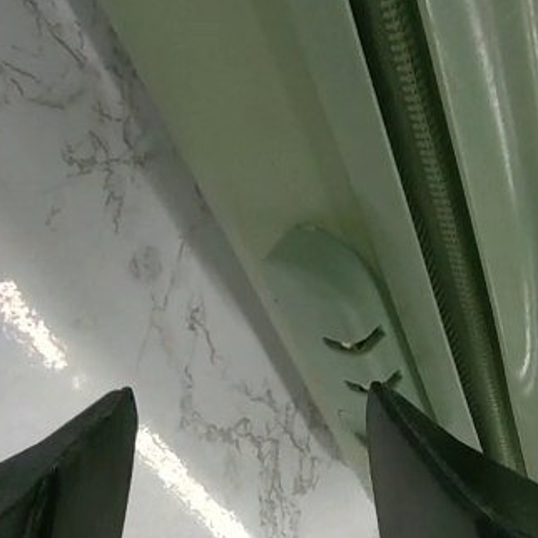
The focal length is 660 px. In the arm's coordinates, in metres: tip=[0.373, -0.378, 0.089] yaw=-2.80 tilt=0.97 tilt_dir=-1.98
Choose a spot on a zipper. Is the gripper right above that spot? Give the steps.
Zipper: at (430, 196)
Spot straight below the gripper: (75, 334)
Offset right in the picture ~ 0.011 m
Offset up in the picture ~ 0.046 m
Picture right, in the arm's axes = (cos(yaw), sin(yaw)) = (cos(-2.80), sin(-2.80)) = (-0.942, -0.335)
Picture up, in the arm's axes = (-sin(yaw), cos(yaw)) = (0.335, -0.942)
Move = offset right * picture right + offset up * picture up = 0.011 * (-0.942, -0.335) + 0.046 * (0.335, -0.942) = (0.005, -0.047) m
New position = tip + move = (0.373, -0.378) + (0.005, -0.047) = (0.378, -0.425) m
Length of the move = sqrt(0.005**2 + (-0.047)**2) = 0.047 m
Lined up (within 0.02 m)? 0.047 >= 0.02, so no
